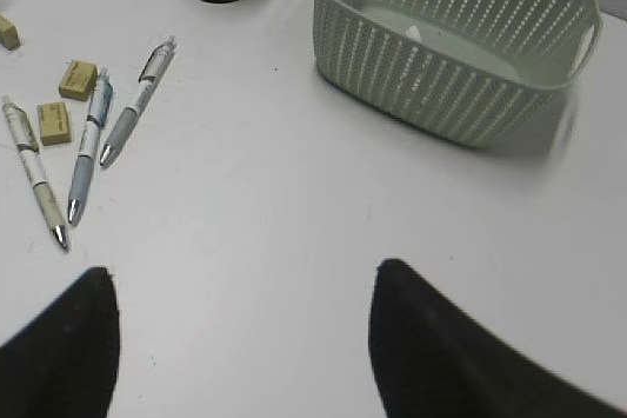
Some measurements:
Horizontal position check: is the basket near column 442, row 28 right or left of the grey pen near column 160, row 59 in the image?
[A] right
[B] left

[A] right

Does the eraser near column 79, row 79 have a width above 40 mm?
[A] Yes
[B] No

[B] No

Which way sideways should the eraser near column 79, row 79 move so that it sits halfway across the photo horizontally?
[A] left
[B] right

[B] right

